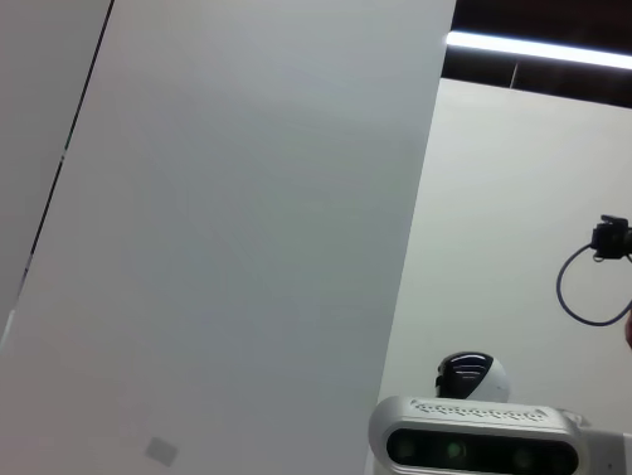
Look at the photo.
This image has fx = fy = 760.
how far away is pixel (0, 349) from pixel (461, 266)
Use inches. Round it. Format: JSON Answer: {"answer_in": 103}
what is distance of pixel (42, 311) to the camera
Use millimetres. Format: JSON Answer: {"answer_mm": 812}
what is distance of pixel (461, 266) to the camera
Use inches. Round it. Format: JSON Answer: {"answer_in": 128}
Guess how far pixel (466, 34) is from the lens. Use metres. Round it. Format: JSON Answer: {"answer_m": 4.49}
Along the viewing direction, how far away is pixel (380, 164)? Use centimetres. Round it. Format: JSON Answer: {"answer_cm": 87}
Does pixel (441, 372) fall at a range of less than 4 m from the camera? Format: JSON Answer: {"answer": true}
